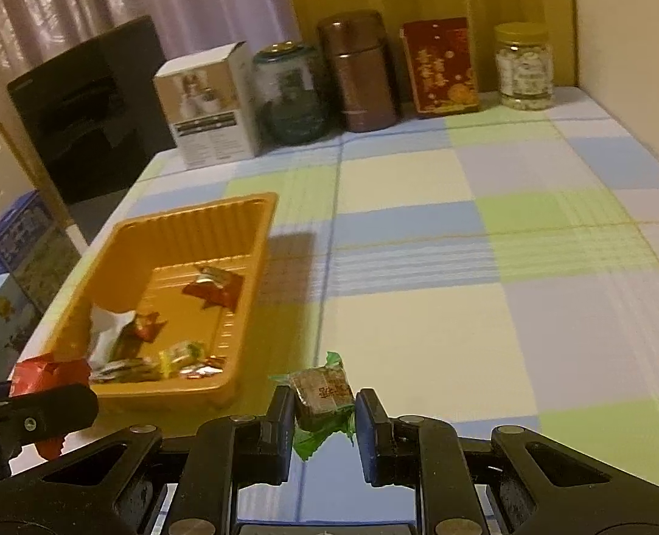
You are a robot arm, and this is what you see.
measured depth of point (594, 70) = 654 millimetres
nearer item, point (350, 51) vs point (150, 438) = Point (150, 438)
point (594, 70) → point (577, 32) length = 90 millimetres
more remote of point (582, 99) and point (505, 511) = Point (582, 99)
